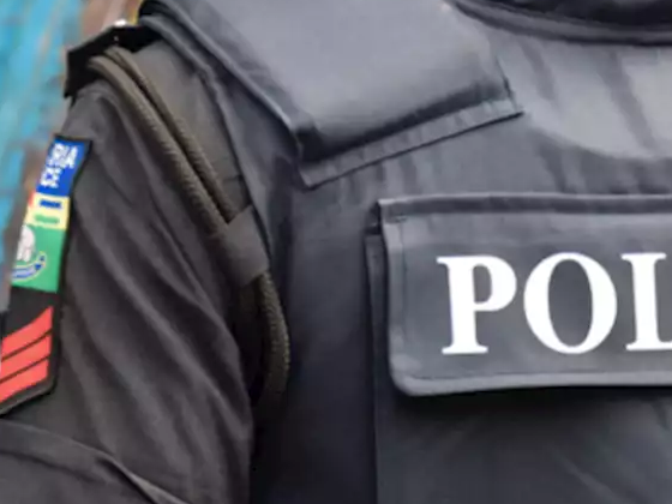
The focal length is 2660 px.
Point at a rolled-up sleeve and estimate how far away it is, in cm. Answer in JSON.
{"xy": [121, 409], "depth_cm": 124.9}
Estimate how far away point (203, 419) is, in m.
1.25
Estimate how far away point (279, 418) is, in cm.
128.8
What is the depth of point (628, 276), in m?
1.32
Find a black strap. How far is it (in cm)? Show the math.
Pixel: (198, 186)
Opposite edges: (121, 27), (287, 381)
Size in the image = √((287 - 121)² + (381 - 27)²) = 391 px
Real size ≈ 18.4 cm
Depth = focal length · real size / size in the image = 2660 · 18.4 / 391 = 125.2 cm
